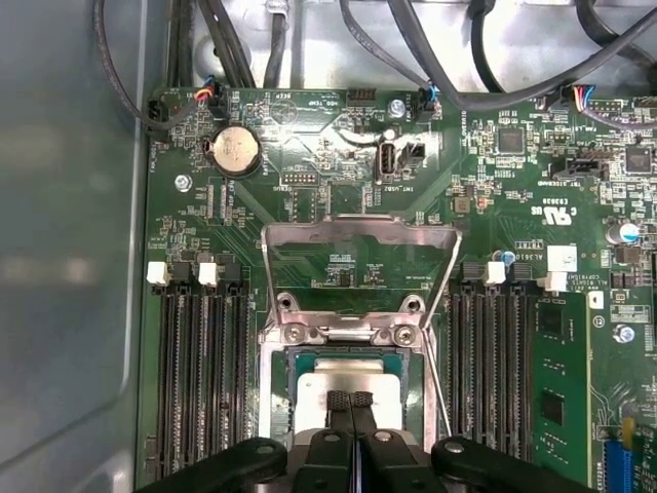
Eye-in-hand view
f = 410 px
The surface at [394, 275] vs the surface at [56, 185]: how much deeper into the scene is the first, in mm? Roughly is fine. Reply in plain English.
Measured from the camera, the surface at [394, 275] sits behind the surface at [56, 185] by 54mm.

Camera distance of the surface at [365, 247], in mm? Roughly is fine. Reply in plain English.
From the viewpoint of this photo, the surface at [365, 247] is 179mm away.

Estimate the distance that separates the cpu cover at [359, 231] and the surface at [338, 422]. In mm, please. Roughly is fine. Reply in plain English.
Going straight from the cpu cover at [359, 231] to the surface at [338, 422] covers 77mm.

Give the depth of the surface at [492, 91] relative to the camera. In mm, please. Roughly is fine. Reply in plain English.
The distance between the camera and the surface at [492, 91] comes out to 191mm.

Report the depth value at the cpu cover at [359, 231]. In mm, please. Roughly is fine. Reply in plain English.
Seen from the camera, the cpu cover at [359, 231] lies at a depth of 174mm.

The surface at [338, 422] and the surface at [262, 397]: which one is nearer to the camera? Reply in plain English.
Between the surface at [338, 422] and the surface at [262, 397], the one more in the foreground is the surface at [338, 422].

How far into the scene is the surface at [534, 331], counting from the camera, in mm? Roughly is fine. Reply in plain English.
The camera sees the surface at [534, 331] at a depth of 169mm.

